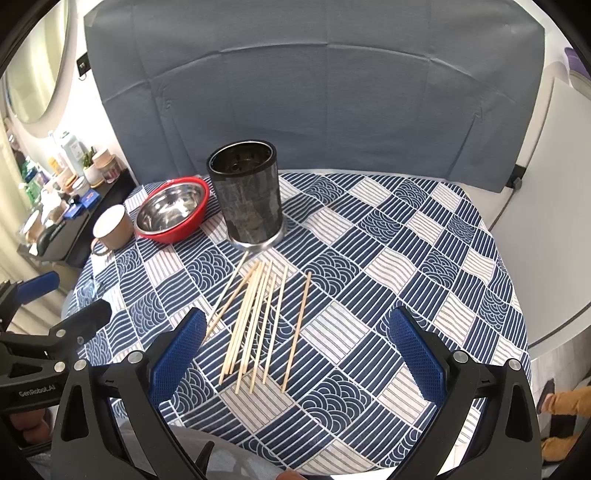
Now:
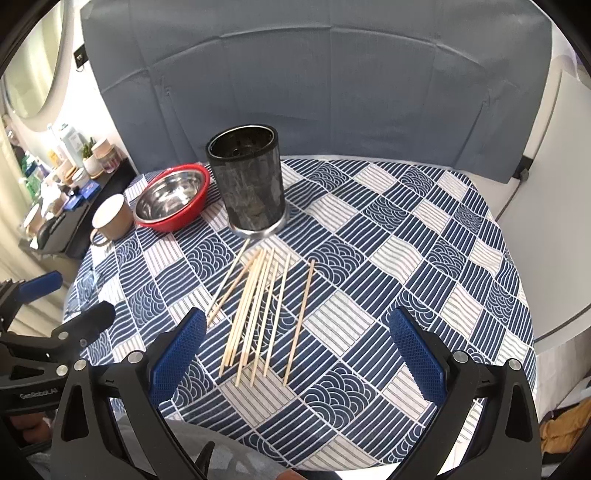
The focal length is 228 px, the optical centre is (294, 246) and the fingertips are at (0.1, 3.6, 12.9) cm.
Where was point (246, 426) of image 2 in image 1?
[245, 432]
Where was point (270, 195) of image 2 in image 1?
[268, 209]
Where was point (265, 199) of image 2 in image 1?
[263, 213]
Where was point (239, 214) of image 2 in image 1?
[238, 228]
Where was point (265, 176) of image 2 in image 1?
[264, 191]
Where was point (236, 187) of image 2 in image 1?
[235, 202]
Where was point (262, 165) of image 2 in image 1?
[261, 181]
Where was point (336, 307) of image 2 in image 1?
[332, 316]
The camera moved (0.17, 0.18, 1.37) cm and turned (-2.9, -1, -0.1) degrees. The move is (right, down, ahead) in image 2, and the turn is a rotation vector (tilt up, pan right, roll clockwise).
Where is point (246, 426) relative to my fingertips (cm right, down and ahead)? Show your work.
In image 1: (245, 432)
Lens distortion: too large to triangulate
Depth ≈ 21.9 cm
Right of the camera ≈ -6.2 cm
Down from the camera ≈ 23.2 cm
Offset = (right, down, depth) - fingertips = (-6.2, 23.2, 21.9) - (0.1, 3.6, 12.9) = (-6.3, 19.6, 9.0) cm
Would closing now pinch that exact spot? no
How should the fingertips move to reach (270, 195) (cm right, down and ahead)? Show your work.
In image 1: (268, 209)
Lens distortion: small
Without the rotation = (268, 209) rotated by (2.9, 1, 0.1) degrees = (272, 197)
Disparity in x = 272 - 270 = 2 px, too small to triangulate
Depth ≈ 33.8 cm
Right of the camera ≈ -3.7 cm
Down from the camera ≈ -7.7 cm
Offset = (right, down, depth) - fingertips = (-3.7, -7.7, 33.8) - (0.1, 3.6, 12.9) = (-3.8, -11.3, 20.9) cm
Would closing now pinch that exact spot? no
